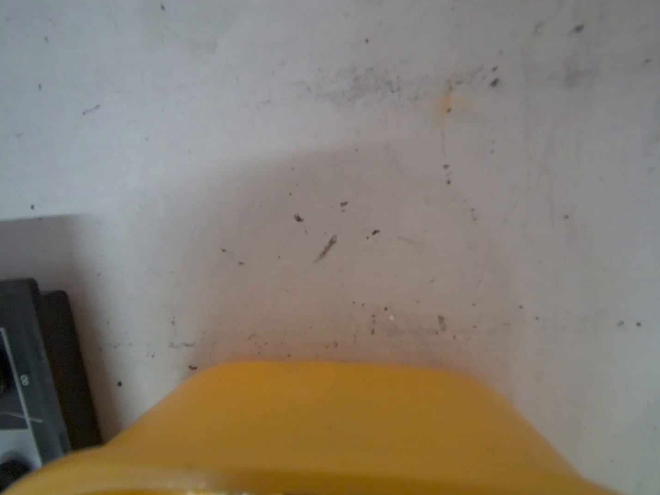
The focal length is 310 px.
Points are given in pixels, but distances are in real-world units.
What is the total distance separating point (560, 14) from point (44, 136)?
177 millimetres

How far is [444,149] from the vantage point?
10.5 cm

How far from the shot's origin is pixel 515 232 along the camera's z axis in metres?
0.106

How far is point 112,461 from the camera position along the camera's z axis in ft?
0.180

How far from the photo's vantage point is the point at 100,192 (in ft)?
0.383

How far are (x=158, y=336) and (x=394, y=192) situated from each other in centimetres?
10.3

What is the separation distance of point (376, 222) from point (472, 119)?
1.73 inches

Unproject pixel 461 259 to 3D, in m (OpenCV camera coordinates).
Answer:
(0.046, 0.004, 0.108)

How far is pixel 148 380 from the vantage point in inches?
4.86

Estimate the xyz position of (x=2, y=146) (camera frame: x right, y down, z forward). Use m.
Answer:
(-0.120, -0.035, 0.118)

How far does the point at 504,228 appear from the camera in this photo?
0.106 m

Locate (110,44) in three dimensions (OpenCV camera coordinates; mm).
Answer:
(-74, -64, 111)

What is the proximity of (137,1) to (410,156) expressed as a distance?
10.2 centimetres

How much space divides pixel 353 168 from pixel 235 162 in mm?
42

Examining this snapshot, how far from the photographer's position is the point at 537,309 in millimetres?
108

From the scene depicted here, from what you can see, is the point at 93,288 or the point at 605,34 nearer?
the point at 605,34

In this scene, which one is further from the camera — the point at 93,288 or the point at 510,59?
the point at 93,288

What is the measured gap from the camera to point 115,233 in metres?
0.118

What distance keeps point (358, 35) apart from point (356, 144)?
0.103 ft

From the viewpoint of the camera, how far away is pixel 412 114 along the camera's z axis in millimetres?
105
